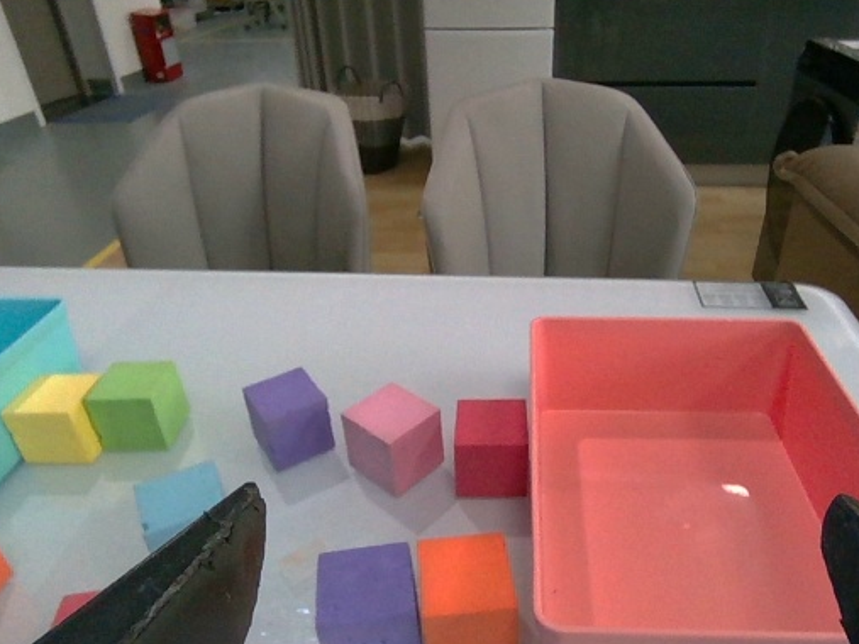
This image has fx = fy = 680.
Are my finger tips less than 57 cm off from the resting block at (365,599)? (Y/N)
Y
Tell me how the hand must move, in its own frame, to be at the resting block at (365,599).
8.5 cm to the left, then 26.6 cm down, then 21.1 cm forward
